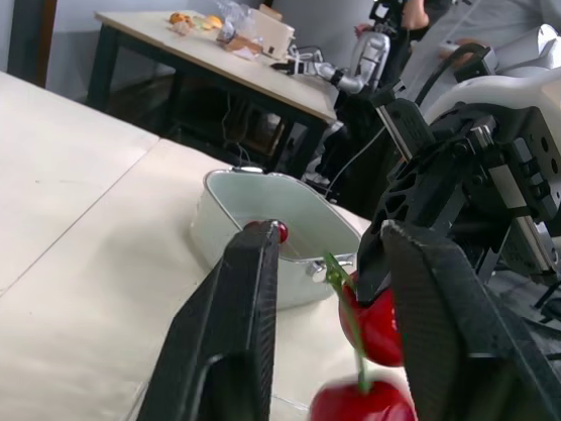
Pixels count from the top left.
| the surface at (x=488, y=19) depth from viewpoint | 0.92 m |
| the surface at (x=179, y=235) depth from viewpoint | 0.43 m |
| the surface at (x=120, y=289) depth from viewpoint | 0.34 m |
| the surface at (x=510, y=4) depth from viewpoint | 0.90 m |
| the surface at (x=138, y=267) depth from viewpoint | 0.37 m |
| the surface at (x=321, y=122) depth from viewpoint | 1.30 m |
